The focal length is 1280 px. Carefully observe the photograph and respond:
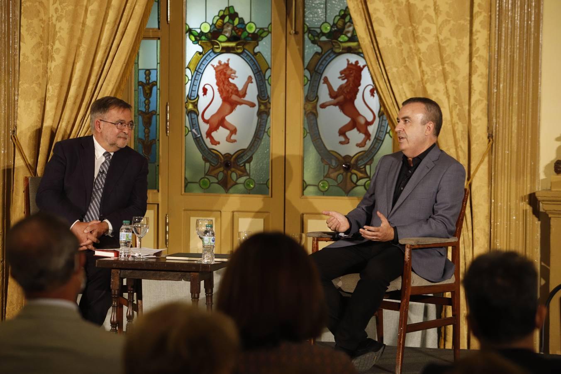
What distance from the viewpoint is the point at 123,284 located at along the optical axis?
25.1 ft

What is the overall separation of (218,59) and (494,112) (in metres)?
2.66

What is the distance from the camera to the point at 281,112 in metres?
9.33

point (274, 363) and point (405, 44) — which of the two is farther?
point (405, 44)

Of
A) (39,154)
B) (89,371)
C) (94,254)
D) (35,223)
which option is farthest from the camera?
(39,154)

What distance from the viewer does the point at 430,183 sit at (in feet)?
21.8

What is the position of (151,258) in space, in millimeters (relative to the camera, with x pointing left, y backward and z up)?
(635, -6316, -353)

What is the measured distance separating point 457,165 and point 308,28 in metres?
2.87

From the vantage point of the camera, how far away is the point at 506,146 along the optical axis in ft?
24.8

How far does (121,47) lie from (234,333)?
22.2 feet

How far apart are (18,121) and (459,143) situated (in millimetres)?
3021

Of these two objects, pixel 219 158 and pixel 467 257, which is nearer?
pixel 467 257

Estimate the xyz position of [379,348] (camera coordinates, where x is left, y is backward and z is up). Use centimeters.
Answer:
(-48, -618, -78)

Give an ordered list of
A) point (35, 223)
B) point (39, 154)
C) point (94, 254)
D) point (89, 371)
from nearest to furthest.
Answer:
point (89, 371) → point (35, 223) → point (94, 254) → point (39, 154)

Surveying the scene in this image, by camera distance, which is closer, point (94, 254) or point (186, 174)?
point (94, 254)

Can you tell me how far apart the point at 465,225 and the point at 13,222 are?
3.10 m

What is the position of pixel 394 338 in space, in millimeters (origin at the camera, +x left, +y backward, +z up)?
(-717, -8070, -955)

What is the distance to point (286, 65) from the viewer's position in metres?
9.32

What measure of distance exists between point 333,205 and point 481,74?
1968mm

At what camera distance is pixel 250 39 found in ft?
31.0

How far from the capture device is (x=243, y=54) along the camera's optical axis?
374 inches

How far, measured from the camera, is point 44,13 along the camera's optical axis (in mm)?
8812

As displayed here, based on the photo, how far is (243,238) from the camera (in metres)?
6.35
